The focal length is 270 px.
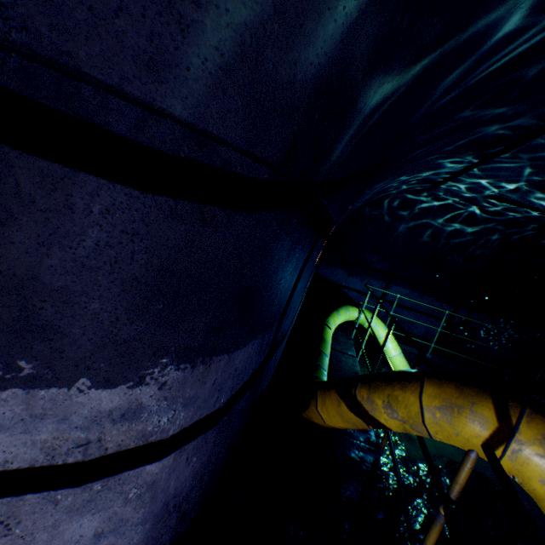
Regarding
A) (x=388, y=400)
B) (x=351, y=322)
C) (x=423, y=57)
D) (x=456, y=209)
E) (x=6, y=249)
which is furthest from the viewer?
(x=351, y=322)

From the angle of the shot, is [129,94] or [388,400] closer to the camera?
[129,94]

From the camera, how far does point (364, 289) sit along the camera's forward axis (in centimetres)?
870

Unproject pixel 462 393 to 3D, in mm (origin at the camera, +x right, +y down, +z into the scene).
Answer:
(1145, 730, 1639)

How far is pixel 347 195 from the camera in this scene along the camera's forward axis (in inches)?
90.9

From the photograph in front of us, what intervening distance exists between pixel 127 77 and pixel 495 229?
863 centimetres

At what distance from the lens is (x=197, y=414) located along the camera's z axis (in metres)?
1.39

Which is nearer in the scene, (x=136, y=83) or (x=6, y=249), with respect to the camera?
(x=136, y=83)

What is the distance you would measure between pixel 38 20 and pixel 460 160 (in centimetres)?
510

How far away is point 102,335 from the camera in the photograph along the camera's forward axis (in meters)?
0.95

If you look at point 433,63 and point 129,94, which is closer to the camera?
point 129,94

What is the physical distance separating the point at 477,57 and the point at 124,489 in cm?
275

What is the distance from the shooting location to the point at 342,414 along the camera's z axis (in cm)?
224

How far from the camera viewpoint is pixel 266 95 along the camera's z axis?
0.87 meters

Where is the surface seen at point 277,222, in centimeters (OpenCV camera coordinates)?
(2, -23, 125)

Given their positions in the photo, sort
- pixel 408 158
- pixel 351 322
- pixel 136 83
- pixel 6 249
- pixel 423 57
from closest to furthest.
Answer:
pixel 136 83 → pixel 6 249 → pixel 423 57 → pixel 408 158 → pixel 351 322

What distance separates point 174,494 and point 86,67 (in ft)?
6.28

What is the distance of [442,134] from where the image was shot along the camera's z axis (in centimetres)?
280

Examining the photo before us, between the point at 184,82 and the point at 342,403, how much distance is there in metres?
2.33

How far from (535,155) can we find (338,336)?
4.54m

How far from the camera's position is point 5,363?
860 millimetres

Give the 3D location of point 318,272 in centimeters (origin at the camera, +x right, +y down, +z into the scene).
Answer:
(149, -1, 894)

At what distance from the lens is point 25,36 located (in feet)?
1.99
